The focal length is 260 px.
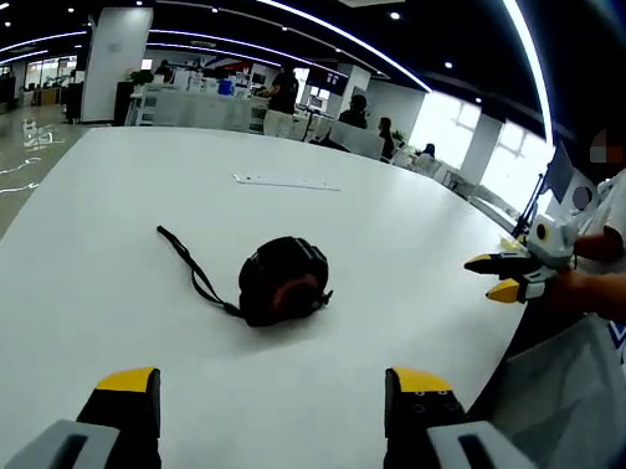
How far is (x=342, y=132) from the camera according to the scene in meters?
1.916

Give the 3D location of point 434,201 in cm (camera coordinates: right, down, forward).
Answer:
(56.8, -15.9, 112.8)

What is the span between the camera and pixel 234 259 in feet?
1.061

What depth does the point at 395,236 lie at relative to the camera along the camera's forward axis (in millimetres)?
573

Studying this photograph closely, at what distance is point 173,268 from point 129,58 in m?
5.418

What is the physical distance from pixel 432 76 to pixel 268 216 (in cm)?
642.8

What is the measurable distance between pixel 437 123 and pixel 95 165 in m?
6.839

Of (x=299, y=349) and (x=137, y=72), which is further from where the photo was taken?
(x=137, y=72)

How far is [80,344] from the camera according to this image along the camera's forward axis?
145 millimetres

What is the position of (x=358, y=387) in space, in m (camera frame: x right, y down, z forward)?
(0.047, 0.146, 0.219)

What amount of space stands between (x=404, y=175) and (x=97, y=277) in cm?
152.3

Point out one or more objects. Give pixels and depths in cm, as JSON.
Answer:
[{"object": "tape measure", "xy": [285, 281], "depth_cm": 22.0}]

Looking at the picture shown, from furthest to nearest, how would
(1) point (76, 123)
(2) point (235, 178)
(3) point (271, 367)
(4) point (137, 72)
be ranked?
(1) point (76, 123), (4) point (137, 72), (2) point (235, 178), (3) point (271, 367)

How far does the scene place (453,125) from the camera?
527.3 cm

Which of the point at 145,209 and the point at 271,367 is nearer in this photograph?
the point at 271,367

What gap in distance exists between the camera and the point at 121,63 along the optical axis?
120.42 inches

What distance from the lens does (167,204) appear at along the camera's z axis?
1.264 ft

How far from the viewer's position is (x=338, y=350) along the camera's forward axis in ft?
0.830
